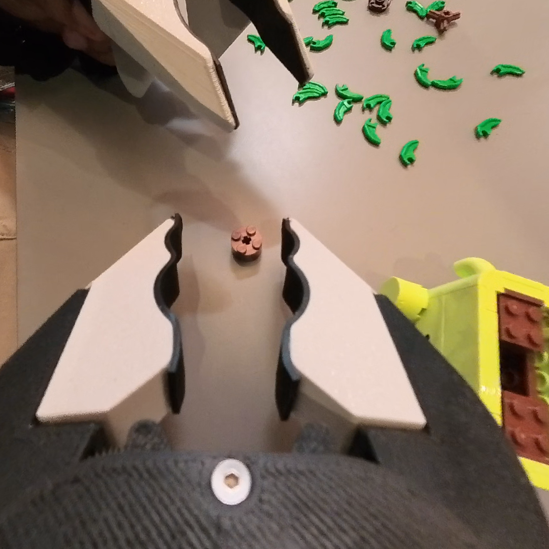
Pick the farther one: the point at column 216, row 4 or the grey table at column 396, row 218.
the grey table at column 396, row 218
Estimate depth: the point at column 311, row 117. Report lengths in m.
0.207 m
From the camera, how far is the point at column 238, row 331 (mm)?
160 mm
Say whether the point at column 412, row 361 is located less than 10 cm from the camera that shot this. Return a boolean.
true
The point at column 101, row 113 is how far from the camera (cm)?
19.7 cm
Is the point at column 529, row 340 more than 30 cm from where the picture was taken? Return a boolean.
false
